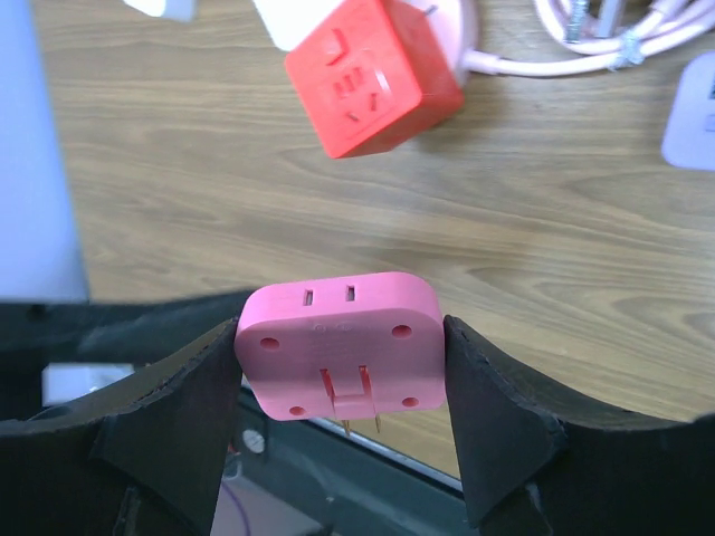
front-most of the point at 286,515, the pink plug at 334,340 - the pink plug at 334,340
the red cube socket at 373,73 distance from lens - 205 mm
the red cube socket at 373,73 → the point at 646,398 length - 248 mm
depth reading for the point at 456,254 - 305 mm
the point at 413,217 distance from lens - 314 mm
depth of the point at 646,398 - 268 mm
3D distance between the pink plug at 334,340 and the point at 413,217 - 199 mm
